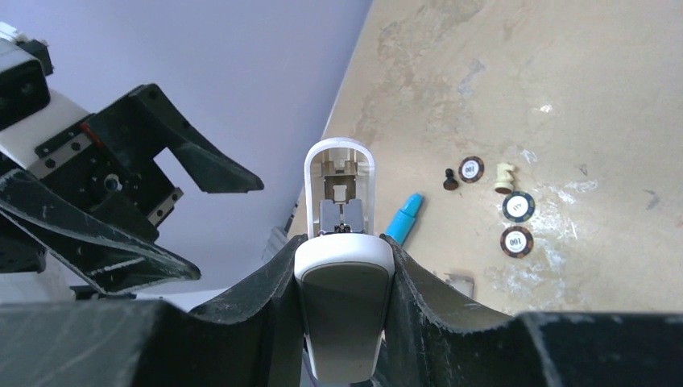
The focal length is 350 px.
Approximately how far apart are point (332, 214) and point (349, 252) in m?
0.036

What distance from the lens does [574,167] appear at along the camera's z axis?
40.1cm

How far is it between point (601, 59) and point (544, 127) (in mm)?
93

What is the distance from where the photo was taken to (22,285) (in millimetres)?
353

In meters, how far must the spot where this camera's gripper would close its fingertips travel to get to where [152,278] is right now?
0.169

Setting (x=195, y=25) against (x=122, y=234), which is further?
(x=195, y=25)

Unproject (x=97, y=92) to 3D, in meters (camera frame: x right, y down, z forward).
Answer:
(-0.454, -0.192, 0.628)

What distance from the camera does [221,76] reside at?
2.402 ft

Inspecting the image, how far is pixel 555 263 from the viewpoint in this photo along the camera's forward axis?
0.397 meters

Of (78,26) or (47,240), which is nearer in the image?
(47,240)

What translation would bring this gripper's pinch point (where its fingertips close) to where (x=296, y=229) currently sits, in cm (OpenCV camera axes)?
(-12.2, 4.9, 70.1)

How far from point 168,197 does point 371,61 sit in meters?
0.571

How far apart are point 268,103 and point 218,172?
0.556 m

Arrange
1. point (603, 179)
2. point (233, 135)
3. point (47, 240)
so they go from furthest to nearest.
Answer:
point (233, 135)
point (603, 179)
point (47, 240)

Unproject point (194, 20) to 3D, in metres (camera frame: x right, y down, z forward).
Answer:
(-0.297, -0.343, 0.670)

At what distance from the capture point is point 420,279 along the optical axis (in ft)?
0.310

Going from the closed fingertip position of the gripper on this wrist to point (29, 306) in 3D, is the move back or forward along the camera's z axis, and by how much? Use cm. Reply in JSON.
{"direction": "back", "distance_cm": 11.3}

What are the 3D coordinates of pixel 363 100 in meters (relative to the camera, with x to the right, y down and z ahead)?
(0.033, -0.207, 0.742)

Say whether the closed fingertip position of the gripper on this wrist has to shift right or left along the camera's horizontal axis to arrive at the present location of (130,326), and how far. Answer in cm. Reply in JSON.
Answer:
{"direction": "left", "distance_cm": 1.8}

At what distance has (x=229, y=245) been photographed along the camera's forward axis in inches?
34.45

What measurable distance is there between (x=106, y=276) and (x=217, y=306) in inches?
8.80

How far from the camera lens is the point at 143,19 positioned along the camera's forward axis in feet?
2.059

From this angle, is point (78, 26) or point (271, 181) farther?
point (271, 181)

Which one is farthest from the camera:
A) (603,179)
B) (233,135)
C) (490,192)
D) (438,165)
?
(233,135)

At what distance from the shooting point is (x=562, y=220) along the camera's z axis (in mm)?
400

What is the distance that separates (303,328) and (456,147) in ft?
1.742

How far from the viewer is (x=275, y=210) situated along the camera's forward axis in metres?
0.912
